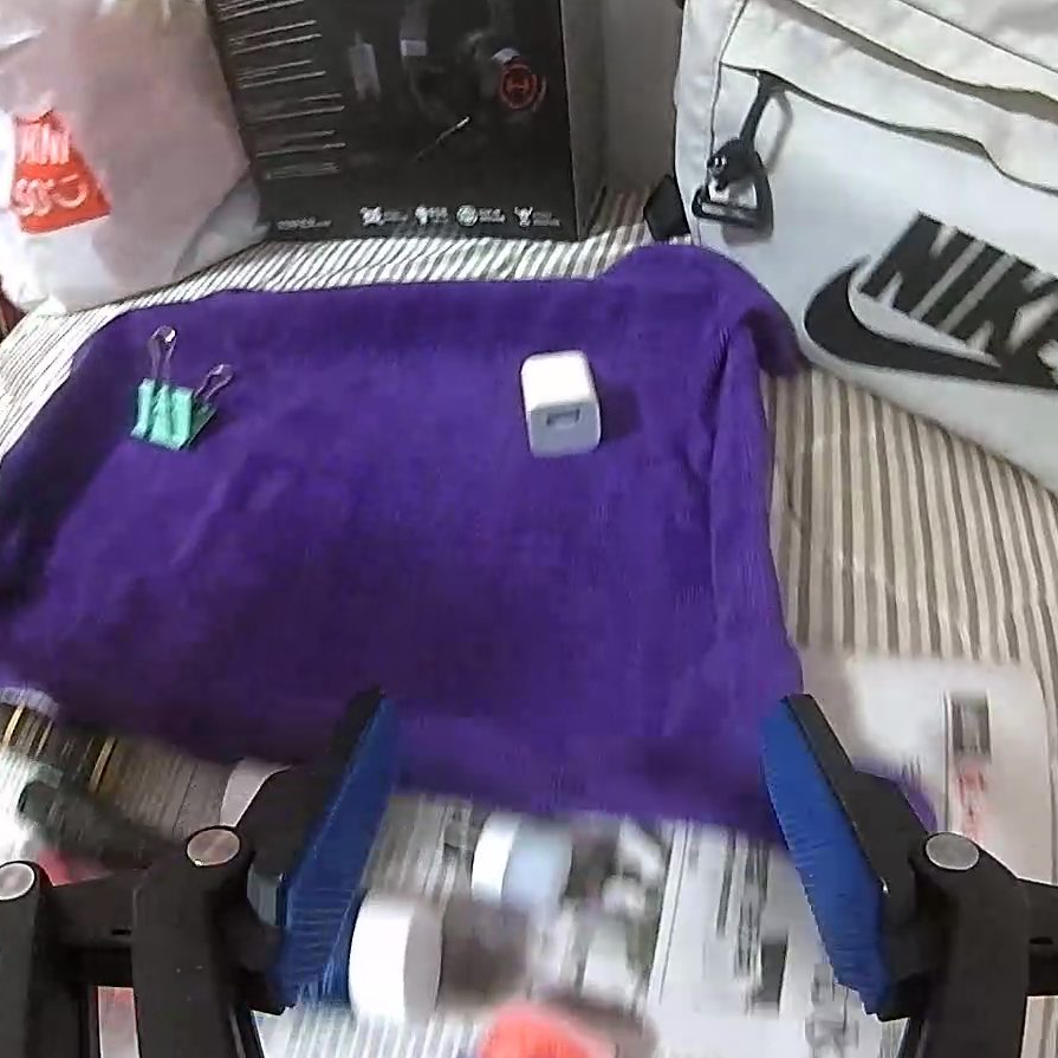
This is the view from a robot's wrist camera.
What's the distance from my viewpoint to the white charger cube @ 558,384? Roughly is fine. roughly 27 cm
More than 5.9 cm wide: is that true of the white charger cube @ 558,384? nope
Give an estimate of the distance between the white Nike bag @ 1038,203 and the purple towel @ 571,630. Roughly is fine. roughly 22 cm
